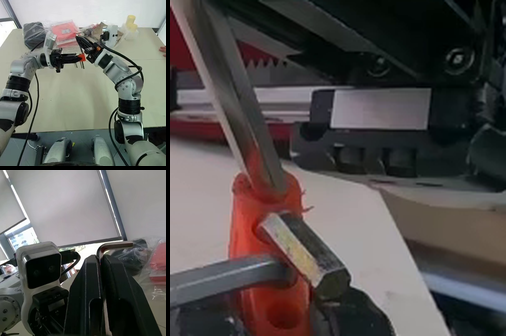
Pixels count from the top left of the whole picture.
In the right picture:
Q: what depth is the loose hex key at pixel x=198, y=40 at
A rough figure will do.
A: 8 cm
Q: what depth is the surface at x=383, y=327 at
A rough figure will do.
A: 8 cm
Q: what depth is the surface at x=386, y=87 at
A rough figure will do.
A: 11 cm
